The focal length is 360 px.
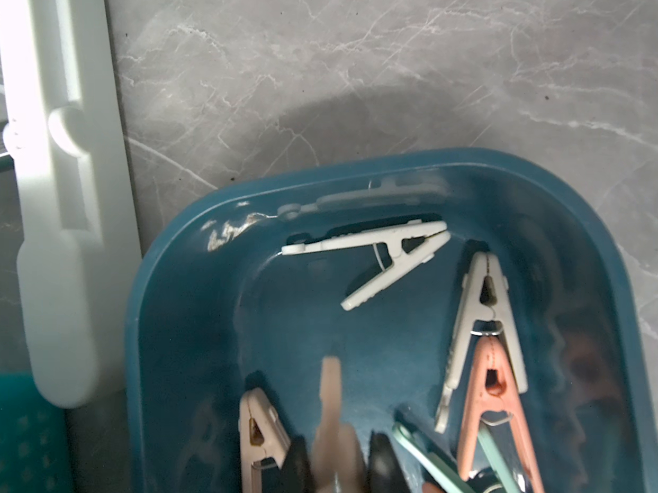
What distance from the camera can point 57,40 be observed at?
0.578ft

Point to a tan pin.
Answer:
[330, 401]

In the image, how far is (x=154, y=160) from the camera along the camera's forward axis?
20.0 cm

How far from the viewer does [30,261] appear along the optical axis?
0.158 meters

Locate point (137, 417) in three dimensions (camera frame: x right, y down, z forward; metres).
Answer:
(-0.066, 0.056, 0.123)

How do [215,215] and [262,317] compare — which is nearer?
[215,215]

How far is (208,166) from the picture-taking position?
19.5 cm

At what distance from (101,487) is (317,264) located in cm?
16.6

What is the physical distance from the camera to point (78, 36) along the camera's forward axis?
182mm

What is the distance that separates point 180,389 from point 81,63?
15.8 cm

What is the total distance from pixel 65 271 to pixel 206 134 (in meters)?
0.092

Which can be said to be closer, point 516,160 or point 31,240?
point 516,160

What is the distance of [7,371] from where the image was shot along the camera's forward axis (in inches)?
8.14

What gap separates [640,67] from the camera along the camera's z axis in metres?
0.165

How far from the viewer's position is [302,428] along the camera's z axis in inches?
6.92

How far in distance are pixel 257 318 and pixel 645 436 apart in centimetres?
15.1

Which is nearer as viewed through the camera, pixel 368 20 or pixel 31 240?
pixel 31 240

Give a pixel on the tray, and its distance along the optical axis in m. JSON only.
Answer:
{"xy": [135, 328], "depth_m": 0.125}

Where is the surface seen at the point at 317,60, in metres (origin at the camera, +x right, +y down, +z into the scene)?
(-0.006, -0.091, 0.189)
